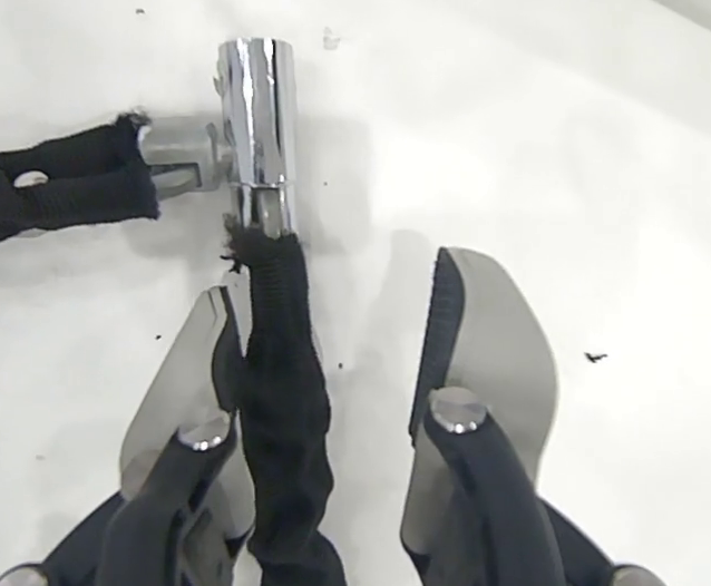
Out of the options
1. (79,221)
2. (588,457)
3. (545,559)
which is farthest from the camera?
(588,457)

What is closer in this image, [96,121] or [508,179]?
[96,121]

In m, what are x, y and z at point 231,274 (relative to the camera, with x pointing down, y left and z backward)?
(-0.004, 0.037, -0.148)

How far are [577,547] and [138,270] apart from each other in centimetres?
12.4

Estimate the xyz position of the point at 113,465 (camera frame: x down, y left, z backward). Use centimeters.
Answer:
(5.2, 7.4, -15.5)

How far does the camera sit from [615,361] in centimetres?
17.7

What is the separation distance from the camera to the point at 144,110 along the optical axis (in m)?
0.139

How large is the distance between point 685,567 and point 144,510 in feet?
0.698

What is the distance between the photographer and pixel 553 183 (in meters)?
0.161

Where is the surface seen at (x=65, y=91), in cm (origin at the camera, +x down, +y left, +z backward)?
(-5.1, 7.6, -13.5)

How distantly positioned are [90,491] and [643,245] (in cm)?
18.7

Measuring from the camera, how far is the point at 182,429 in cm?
8.7

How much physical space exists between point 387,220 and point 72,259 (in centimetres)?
8.7

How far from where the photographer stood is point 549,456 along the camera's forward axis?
0.588 ft

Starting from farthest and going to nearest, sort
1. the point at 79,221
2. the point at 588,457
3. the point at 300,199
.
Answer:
the point at 588,457 > the point at 300,199 > the point at 79,221

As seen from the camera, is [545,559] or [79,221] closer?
[545,559]

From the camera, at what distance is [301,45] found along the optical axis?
0.142 m

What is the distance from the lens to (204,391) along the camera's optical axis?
0.094 m

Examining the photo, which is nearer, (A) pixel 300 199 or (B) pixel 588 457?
(A) pixel 300 199

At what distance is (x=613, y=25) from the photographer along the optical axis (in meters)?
0.155

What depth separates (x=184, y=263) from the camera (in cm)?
14.8

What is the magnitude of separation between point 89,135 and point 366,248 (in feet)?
0.252

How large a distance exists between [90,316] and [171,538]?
0.313 ft
